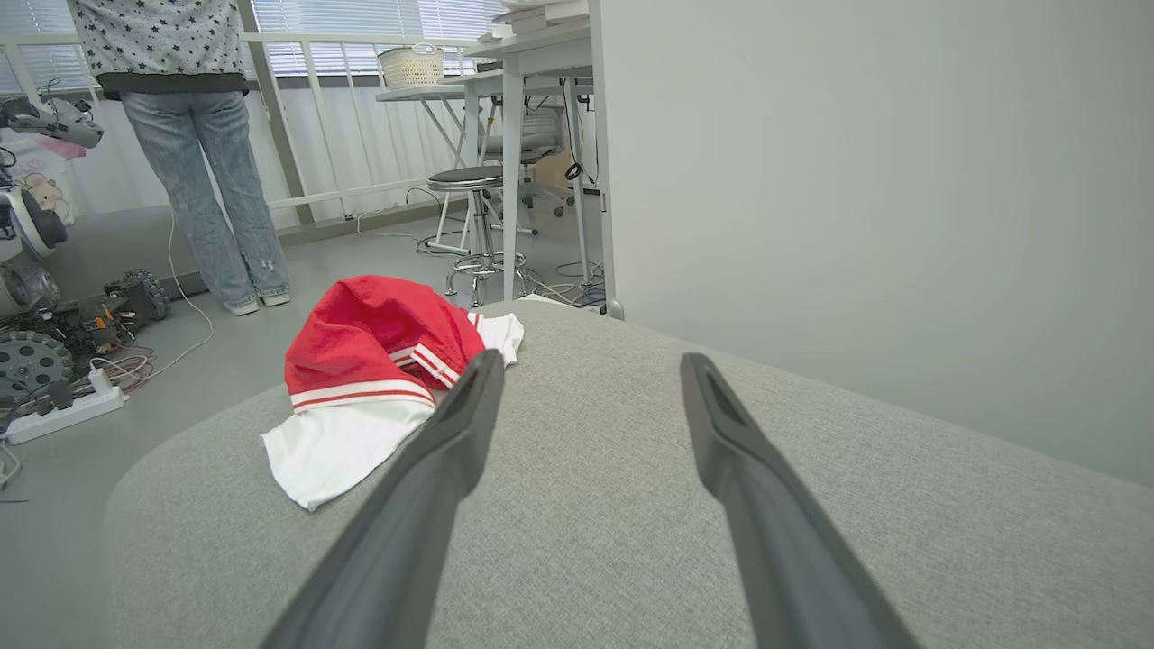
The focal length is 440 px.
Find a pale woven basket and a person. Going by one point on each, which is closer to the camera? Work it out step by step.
Pale woven basket: at (410, 65), depth ≈ 188.0 cm
Person: at (203, 135), depth ≈ 153.7 cm
Compare the depths: 153.7 < 188.0
Closer to the camera: person
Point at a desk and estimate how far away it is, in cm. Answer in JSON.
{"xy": [510, 72], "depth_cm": 109.1}
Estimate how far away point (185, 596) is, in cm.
26.3
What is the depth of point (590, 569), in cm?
23.9
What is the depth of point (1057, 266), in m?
0.398
